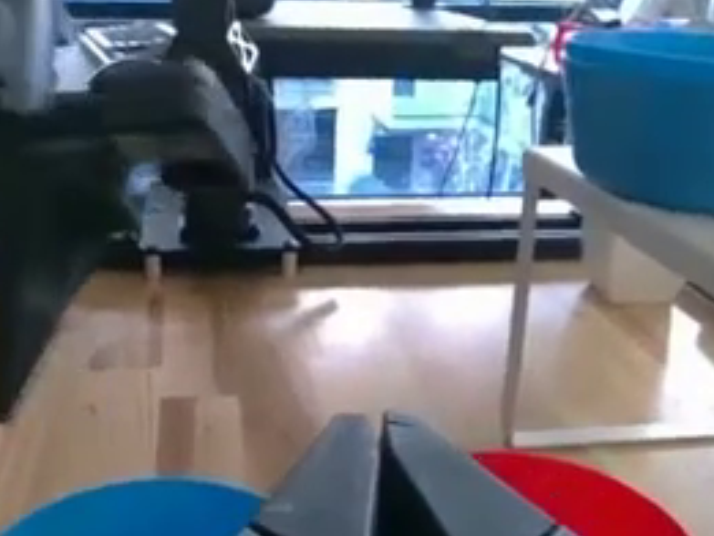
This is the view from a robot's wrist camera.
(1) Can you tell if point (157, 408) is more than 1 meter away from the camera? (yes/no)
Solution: no
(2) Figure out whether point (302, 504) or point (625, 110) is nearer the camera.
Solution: Point (302, 504) is closest.
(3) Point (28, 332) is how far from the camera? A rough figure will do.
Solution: Roughly 0.27 meters.
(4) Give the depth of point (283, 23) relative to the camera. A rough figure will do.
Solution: Approximately 1.19 meters.
